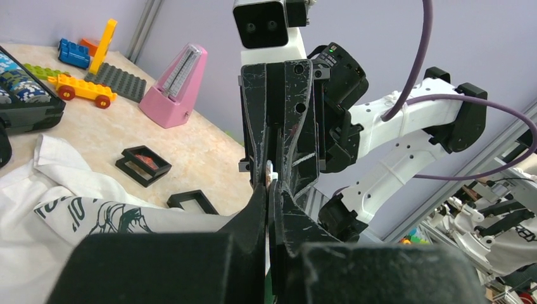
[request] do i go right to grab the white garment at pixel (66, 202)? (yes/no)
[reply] No
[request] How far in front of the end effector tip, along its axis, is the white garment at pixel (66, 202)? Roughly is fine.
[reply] 9 centimetres
